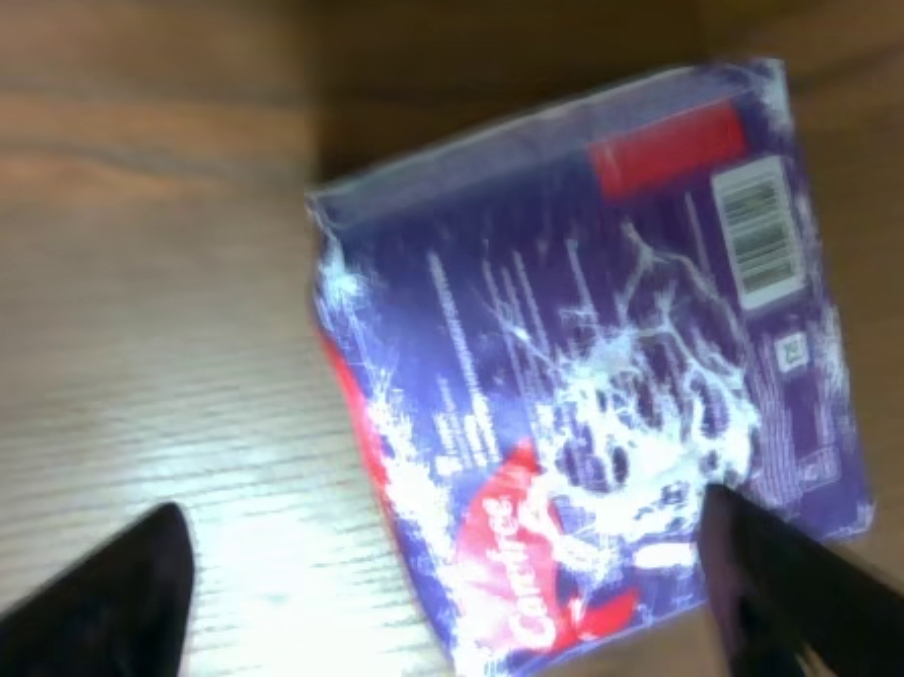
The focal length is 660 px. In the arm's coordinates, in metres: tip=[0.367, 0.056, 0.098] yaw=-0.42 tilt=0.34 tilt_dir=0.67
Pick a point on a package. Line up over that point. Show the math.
Package: at (576, 311)
Going straight down, the gripper lands at: (389, 435)
Offset right in the image ≈ 0.041 m
Offset up in the image ≈ 0.028 m
Image right, in the arm's axes = (cos(yaw), sin(yaw)) = (cos(-0.42), sin(-0.42)) = (0.913, -0.408)
Image up, in the arm's axes = (-sin(yaw), cos(yaw)) = (0.408, 0.913)
Move = offset right × image right + offset up × image up = 0.041 × (0.913, -0.408) + 0.028 × (0.408, 0.913) = (0.049, 0.009) m
Goal = tip + move = (0.367, 0.056) + (0.049, 0.009) = (0.416, 0.065) m
Distance to move = √(0.049² + 0.009²) = 0.050 m
Lined up already (within 0.02 m)? 0.050 ≥ 0.02, so no
